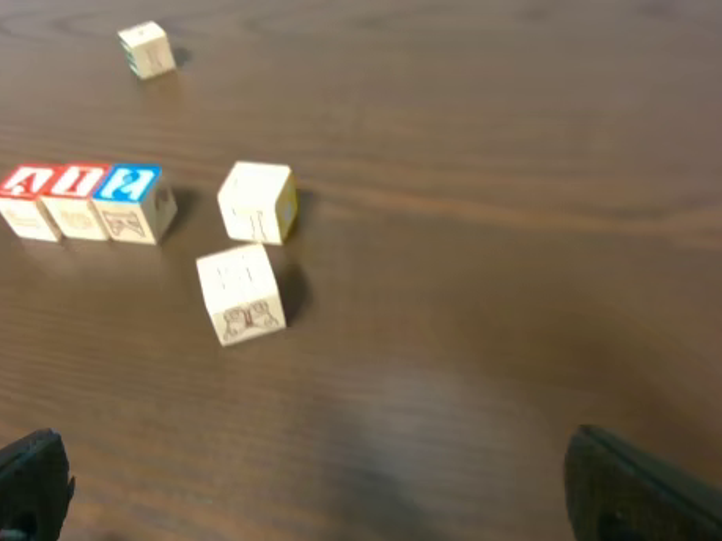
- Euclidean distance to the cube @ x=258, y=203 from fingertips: 6.8 in
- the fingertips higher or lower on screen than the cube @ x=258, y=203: lower
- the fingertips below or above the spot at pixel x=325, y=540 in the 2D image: above
